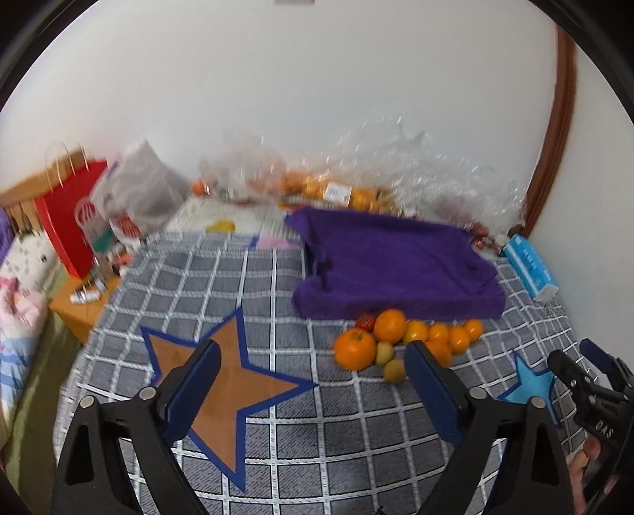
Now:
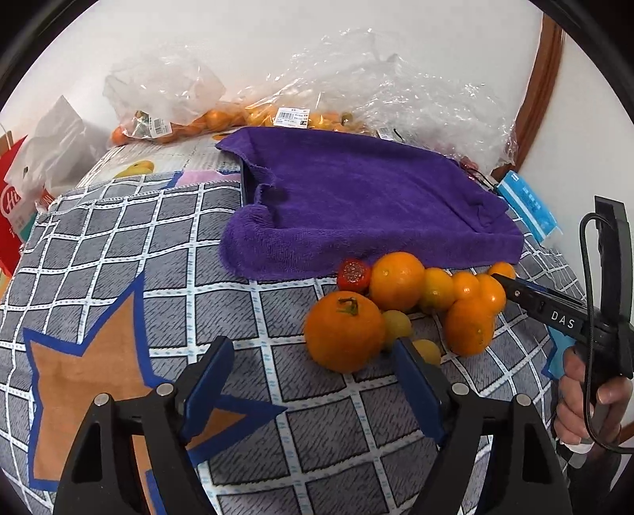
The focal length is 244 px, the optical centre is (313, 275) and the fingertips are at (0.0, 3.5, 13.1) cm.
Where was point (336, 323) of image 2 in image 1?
[350, 344]
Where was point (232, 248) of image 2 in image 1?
[298, 301]
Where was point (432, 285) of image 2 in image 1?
[413, 330]
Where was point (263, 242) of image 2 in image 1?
[317, 299]
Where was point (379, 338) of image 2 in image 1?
[372, 357]
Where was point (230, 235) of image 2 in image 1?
[298, 293]
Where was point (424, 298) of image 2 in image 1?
[406, 337]
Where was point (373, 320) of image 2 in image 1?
[370, 346]
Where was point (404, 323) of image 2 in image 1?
[388, 350]
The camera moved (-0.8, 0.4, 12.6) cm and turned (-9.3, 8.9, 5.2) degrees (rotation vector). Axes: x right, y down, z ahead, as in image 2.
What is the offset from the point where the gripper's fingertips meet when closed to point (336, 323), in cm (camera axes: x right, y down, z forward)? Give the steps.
Same point in image 1: (350, 344)
Lens distortion: too large to triangulate
Depth ≈ 11.2 cm
Right of the camera = (x - centre x) × depth / focal length = (336 - 313) × 11.2 / 244 = 1.1 cm
Down from the camera = (y - centre y) × depth / focal length = (323 - 275) × 11.2 / 244 = 2.2 cm
From the fingertips = (right, down, depth) - fingertips = (1.1, 2.2, 11.2) - (0.0, 3.5, 13.1) = (1.1, -1.3, -1.9) cm
Between the fingers? maybe
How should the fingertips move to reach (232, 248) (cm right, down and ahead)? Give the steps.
Same point in image 1: (298, 301)
Lens distortion: too large to triangulate
Depth ≈ 14.1 cm
Right of the camera ≈ -4.9 cm
Down from the camera ≈ -1.6 cm
From the fingertips = (right, down, depth) - fingertips = (-4.9, -1.6, 14.1) - (0.0, 3.5, 13.1) = (-4.9, -5.1, 1.0) cm
Between the fingers? no
